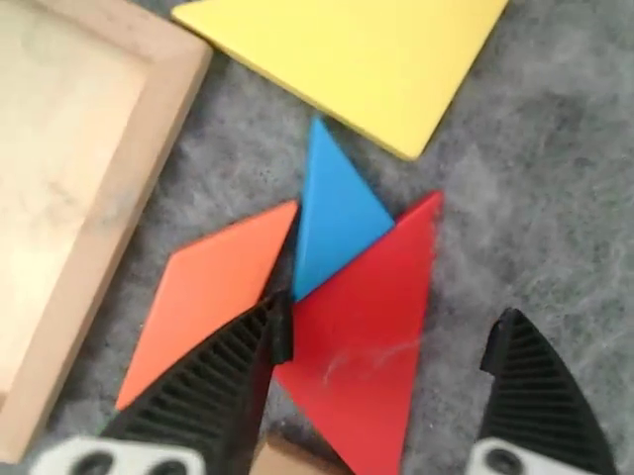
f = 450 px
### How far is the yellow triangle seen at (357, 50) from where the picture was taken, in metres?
Around 0.109 m

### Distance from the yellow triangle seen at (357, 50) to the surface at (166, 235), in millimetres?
Around 69 mm

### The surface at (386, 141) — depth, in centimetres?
Around 11.4 cm

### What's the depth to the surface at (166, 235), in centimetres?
Around 12.1 cm

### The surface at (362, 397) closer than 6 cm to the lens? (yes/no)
No

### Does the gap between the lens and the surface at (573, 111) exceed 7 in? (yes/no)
No

